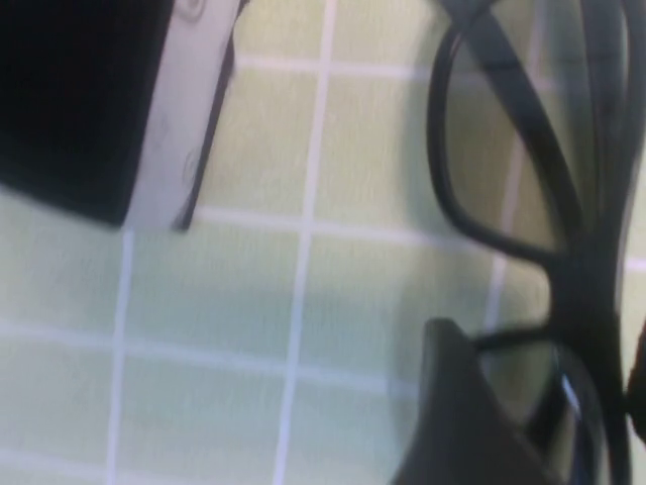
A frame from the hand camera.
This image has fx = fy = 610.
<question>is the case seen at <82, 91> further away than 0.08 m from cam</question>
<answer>Yes</answer>
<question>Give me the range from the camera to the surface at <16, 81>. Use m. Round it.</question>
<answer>0.13 m</answer>
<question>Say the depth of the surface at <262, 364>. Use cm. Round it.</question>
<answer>17 cm</answer>
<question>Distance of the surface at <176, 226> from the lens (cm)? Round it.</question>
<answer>17 cm</answer>
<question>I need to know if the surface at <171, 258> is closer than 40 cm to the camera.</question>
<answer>Yes</answer>
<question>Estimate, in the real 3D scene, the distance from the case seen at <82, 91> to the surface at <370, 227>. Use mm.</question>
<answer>78 mm</answer>
